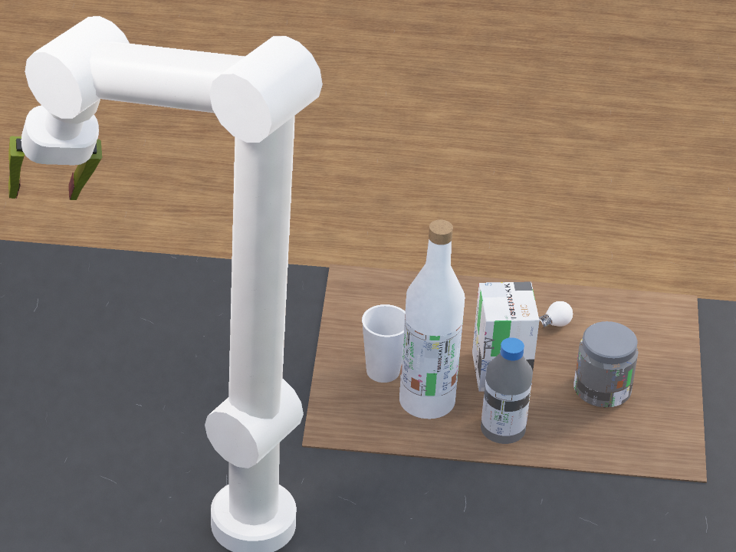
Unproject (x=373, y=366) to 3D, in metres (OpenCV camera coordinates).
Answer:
(0.008, 0.122, 2.855)

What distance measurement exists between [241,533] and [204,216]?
1820 mm

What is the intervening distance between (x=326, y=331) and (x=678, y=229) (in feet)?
5.322

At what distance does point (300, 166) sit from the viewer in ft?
14.789

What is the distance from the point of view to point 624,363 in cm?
280.5

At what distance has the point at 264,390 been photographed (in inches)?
97.32

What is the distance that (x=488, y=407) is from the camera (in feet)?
9.076

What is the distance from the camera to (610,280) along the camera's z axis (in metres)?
4.264

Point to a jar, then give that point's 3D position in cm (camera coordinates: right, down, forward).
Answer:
(606, 364), at (31.7, 11.8, 280.1)

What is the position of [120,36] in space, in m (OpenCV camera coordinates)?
(-0.270, -0.262, 2.300)

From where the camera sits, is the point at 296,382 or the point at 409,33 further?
the point at 409,33

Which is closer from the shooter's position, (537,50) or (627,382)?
(627,382)

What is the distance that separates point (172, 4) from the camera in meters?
4.962

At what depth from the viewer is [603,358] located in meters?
2.794

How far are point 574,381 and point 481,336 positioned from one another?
0.489ft

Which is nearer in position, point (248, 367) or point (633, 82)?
point (248, 367)

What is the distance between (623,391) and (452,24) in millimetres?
2242

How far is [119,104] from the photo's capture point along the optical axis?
4652mm
